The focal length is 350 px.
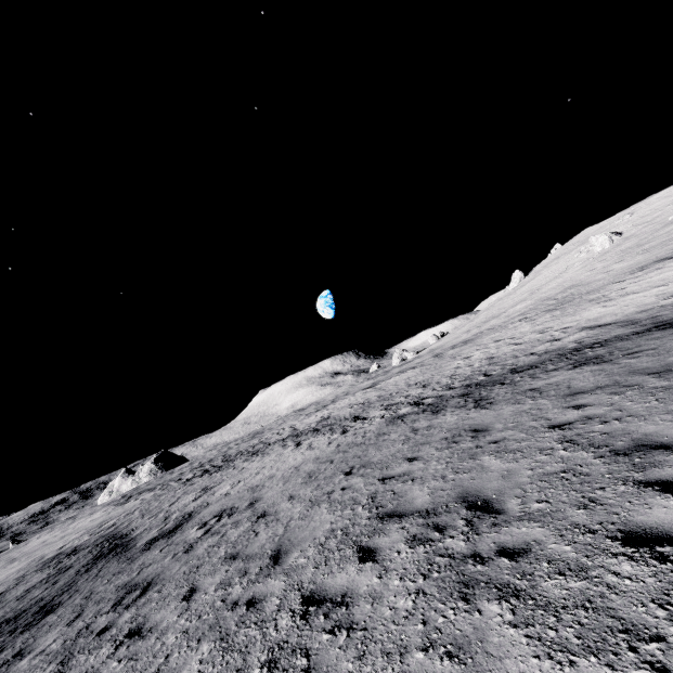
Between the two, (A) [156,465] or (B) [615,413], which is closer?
(B) [615,413]

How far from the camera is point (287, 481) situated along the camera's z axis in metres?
13.3

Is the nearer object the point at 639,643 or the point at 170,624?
the point at 639,643

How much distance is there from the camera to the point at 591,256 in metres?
47.3

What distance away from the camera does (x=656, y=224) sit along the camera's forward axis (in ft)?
131

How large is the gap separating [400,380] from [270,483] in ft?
74.5

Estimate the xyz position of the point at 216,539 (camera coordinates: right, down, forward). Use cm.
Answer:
(-345, 586, 994)

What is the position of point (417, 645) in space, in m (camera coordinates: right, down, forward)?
(0.80, 3.05, 3.36)

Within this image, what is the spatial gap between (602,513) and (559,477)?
1.20 m

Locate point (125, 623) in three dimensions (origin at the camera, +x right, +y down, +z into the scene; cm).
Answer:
(-422, 577, 691)

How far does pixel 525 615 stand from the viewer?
125 inches

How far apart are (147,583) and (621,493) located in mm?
10351

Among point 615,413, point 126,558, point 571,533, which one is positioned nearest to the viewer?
point 571,533

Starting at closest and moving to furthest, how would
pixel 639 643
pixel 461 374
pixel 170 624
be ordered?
pixel 639 643
pixel 170 624
pixel 461 374

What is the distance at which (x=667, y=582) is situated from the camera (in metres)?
2.89

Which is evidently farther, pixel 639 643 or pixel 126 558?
pixel 126 558

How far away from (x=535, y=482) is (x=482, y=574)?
210 cm

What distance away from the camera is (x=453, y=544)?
15.5ft

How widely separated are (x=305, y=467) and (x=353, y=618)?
1075 cm

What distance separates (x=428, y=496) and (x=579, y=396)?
16.1 ft

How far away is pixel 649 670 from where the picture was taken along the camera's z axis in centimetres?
233

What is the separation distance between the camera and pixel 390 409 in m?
20.7

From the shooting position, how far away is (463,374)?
2134 centimetres
